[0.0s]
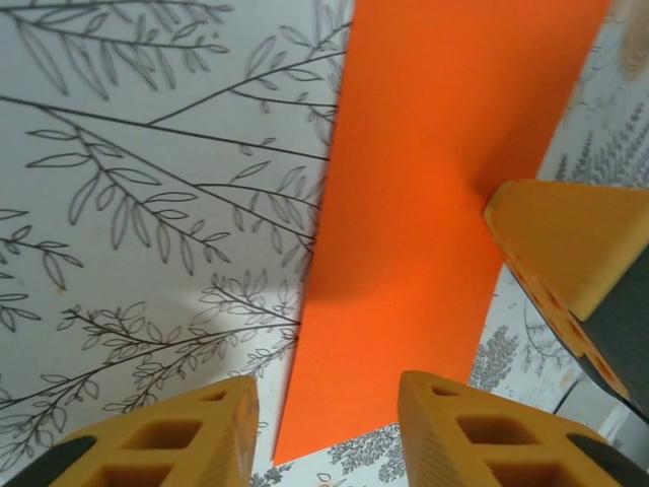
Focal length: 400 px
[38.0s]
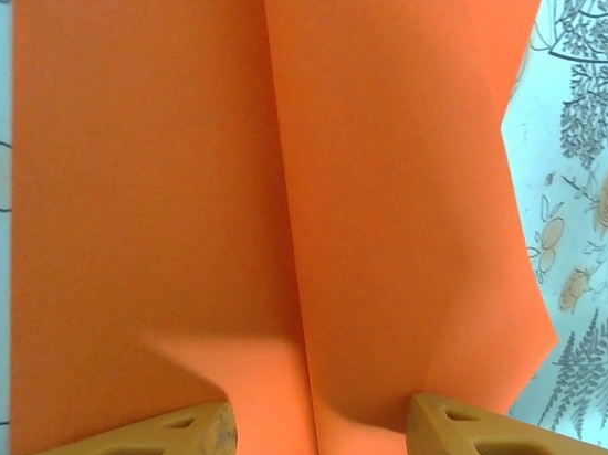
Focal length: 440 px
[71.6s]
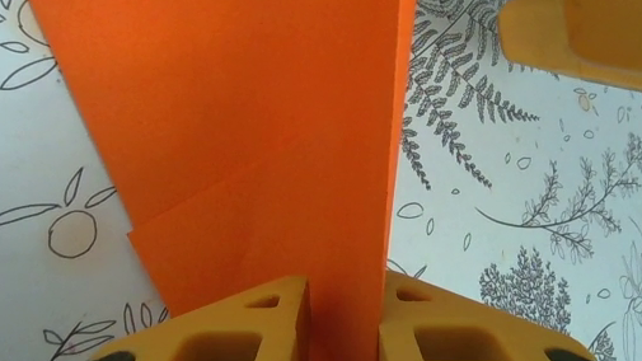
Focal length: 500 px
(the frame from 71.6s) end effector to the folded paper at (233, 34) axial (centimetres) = 4.0
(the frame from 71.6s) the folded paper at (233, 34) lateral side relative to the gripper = left
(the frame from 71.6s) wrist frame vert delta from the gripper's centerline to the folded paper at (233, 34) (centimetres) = up: 3.9
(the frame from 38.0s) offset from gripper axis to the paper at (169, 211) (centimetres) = left: 2.5, up: 4.7
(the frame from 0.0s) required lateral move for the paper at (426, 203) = right
